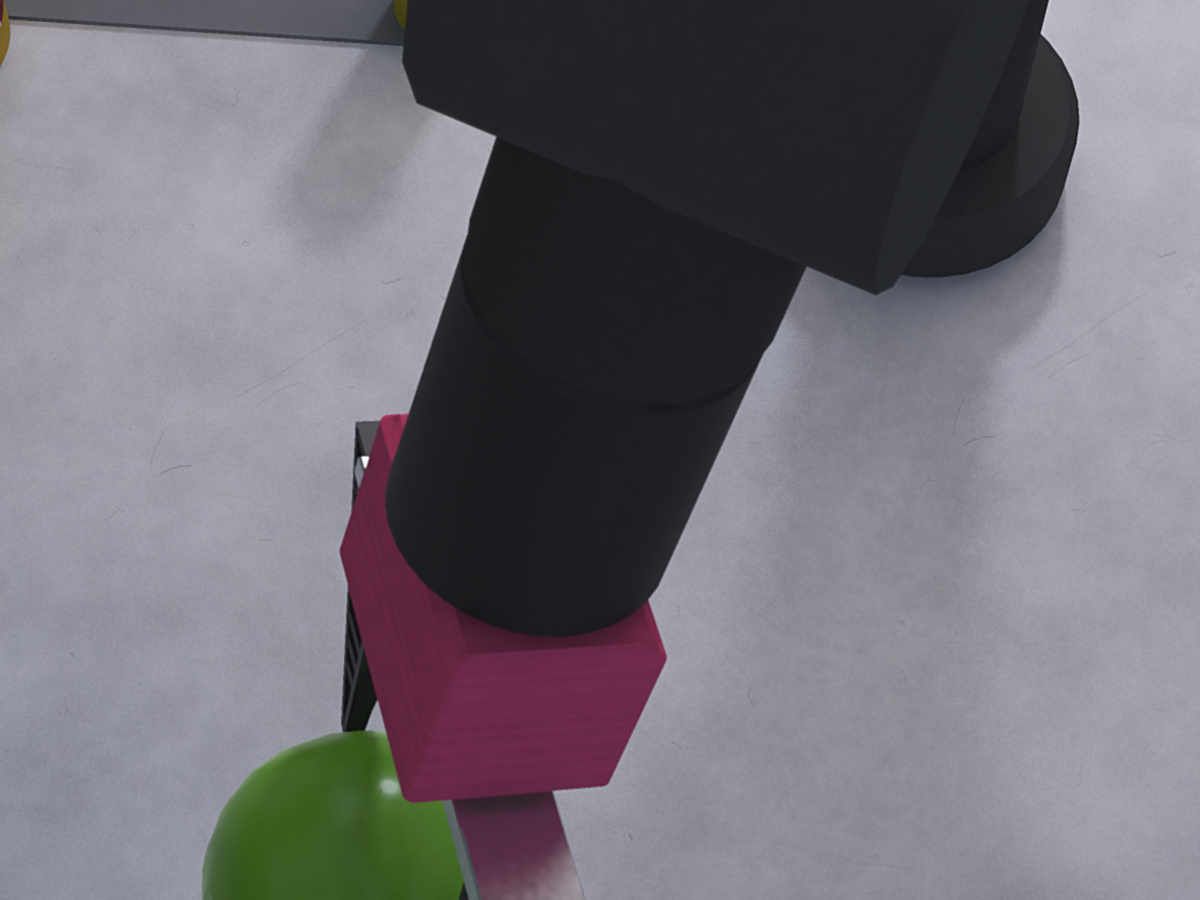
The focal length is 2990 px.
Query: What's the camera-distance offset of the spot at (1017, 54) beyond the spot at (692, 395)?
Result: ~41.3 centimetres.
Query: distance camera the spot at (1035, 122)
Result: ~97.8 centimetres.
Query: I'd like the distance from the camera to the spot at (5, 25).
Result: ~101.8 centimetres.
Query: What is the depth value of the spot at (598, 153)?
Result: ~46.1 centimetres.
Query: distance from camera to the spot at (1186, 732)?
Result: ~91.9 centimetres.
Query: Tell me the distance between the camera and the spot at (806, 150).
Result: ~43.9 centimetres.
